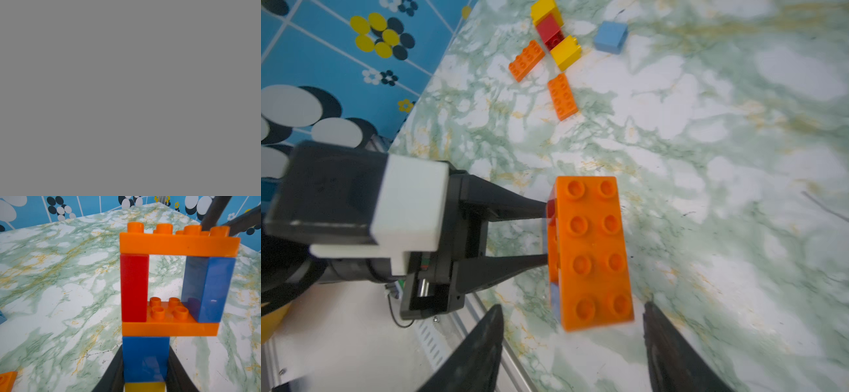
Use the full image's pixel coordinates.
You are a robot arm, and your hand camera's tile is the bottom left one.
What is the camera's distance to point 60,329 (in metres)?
0.213

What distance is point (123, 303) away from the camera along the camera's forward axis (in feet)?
0.213

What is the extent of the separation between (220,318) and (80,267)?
0.312 m

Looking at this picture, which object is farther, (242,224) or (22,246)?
(22,246)

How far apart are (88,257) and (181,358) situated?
318 mm

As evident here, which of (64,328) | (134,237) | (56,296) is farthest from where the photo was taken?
(56,296)

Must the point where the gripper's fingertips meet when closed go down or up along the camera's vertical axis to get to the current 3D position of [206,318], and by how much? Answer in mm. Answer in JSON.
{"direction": "up", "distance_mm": 31}

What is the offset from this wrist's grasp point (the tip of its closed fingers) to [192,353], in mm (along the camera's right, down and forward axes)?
(100, 56, 95)

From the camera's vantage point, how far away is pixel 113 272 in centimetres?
29.5

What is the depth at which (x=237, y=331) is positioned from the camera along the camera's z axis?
0.213m

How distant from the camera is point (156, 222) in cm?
48.6

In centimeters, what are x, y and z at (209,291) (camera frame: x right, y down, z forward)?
(4.7, -0.2, 6.0)

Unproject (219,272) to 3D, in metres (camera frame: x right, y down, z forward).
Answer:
(0.050, -0.011, 0.056)

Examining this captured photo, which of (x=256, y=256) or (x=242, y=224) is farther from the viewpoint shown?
(x=256, y=256)

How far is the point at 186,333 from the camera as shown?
0.222 ft

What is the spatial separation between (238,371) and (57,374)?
0.967 feet

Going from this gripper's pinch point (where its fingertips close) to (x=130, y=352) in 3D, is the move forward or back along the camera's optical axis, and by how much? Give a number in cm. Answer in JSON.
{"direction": "back", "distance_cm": 2.1}

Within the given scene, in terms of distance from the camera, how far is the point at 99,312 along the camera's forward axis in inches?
9.15

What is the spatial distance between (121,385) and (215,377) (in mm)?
187

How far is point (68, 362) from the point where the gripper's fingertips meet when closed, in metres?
0.148

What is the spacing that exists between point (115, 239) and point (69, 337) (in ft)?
1.007

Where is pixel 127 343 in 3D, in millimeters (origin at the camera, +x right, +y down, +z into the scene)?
(-1, 30, 74)

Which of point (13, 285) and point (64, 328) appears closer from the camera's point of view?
point (64, 328)

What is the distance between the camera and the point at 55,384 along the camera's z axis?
17.2 cm

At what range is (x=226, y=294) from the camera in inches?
2.34

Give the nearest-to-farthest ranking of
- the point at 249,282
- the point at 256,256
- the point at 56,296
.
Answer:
1. the point at 56,296
2. the point at 249,282
3. the point at 256,256

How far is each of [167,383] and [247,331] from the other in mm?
264
